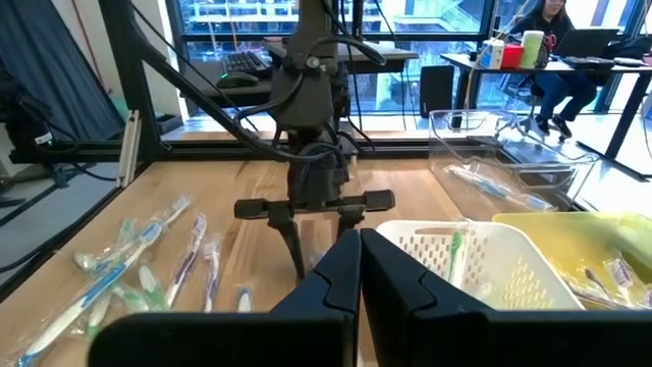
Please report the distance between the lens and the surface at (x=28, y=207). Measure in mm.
2036 mm or so.
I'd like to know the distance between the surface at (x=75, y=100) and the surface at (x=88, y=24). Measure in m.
0.731 m
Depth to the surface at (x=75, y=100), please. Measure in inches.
101.6 in, roughly.
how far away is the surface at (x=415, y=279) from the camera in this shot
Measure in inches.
Roughly 2.7 in from the viewpoint.
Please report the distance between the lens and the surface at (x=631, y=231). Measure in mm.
It's about 397 mm away.
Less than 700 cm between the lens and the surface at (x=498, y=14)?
Yes
